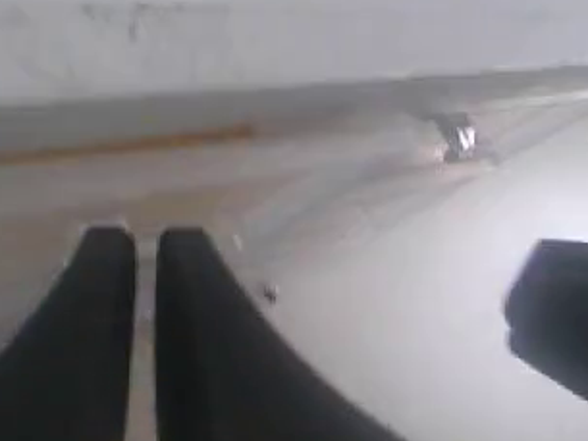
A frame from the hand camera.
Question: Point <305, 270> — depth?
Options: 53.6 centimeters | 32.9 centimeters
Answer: 53.6 centimeters

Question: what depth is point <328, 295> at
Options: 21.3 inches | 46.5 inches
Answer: 21.3 inches

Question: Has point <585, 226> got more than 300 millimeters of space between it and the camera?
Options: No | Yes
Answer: Yes

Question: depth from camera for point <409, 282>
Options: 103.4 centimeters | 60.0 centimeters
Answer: 60.0 centimeters

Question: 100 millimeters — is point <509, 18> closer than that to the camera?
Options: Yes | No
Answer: No

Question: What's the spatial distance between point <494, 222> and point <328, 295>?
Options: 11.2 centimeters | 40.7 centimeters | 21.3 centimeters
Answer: 21.3 centimeters

